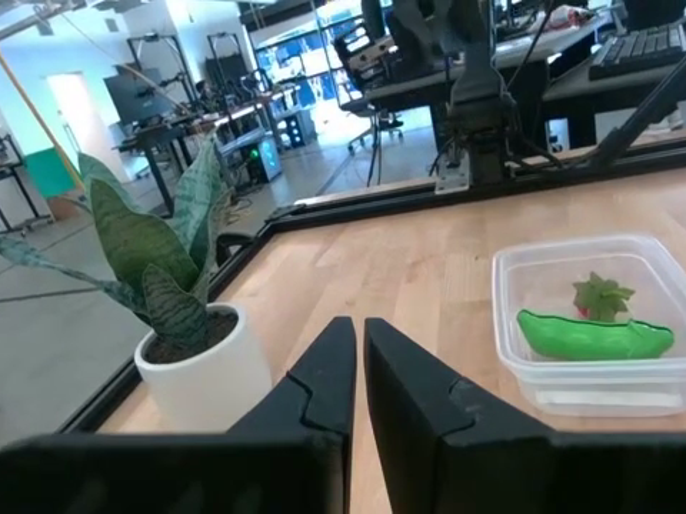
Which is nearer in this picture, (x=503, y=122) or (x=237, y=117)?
(x=503, y=122)

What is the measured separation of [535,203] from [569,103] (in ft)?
1.494

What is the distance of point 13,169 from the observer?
532.6 cm

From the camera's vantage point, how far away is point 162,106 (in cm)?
449.4

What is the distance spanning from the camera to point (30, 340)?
3.116 metres

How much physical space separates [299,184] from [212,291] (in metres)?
4.062

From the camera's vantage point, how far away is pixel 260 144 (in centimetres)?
503.1

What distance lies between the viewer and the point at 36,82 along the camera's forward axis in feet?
16.229

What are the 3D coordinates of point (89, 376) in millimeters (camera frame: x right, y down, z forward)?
(-1385, 651, 2434)

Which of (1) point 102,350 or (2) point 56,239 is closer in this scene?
(1) point 102,350

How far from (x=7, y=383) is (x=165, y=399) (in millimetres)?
2952

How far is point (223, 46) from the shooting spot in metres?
5.113

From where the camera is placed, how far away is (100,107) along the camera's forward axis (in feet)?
17.126

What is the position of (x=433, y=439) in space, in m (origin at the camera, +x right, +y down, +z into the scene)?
(0.012, 0.024, 0.062)

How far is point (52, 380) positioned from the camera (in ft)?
8.176

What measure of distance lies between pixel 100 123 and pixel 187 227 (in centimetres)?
578.8

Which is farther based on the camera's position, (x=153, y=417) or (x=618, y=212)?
(x=618, y=212)

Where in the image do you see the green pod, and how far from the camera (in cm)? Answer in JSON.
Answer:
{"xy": [593, 339], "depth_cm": 33.2}
